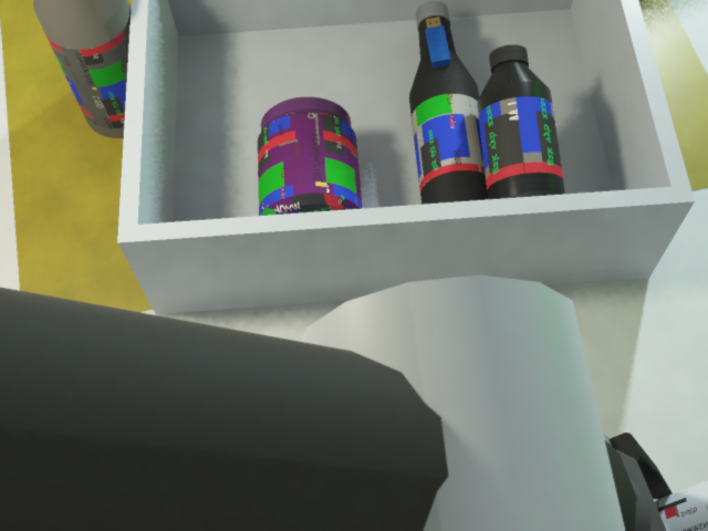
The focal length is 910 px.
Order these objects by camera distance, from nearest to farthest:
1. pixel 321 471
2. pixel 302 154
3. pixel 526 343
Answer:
pixel 321 471, pixel 526 343, pixel 302 154

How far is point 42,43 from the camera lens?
86.6 centimetres

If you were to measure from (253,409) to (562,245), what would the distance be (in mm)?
493

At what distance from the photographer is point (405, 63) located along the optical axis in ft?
2.76

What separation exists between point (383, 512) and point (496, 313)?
6.7 centimetres

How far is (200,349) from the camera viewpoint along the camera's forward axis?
0.735 ft

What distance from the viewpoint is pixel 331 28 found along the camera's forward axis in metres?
0.86

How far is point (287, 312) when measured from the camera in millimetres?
731

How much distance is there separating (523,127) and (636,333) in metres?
0.19

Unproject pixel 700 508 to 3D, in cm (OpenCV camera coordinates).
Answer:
(19.3, 13.5, 50.6)

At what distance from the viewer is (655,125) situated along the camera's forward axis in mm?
661

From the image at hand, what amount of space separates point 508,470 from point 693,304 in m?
0.54

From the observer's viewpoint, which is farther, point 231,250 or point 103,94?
point 103,94

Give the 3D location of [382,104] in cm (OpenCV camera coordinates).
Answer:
(2.5, -14.5, 82.0)

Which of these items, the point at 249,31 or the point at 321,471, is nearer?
the point at 321,471

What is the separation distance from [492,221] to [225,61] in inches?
13.45

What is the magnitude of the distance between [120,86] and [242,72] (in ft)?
0.42

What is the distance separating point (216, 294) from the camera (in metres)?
0.71

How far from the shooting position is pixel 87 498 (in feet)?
0.64

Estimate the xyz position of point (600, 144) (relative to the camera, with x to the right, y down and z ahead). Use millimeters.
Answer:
(215, -106, 794)

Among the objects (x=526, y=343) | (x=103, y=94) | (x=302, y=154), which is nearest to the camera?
(x=526, y=343)

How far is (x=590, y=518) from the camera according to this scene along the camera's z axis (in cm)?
24.2

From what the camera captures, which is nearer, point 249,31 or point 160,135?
point 160,135
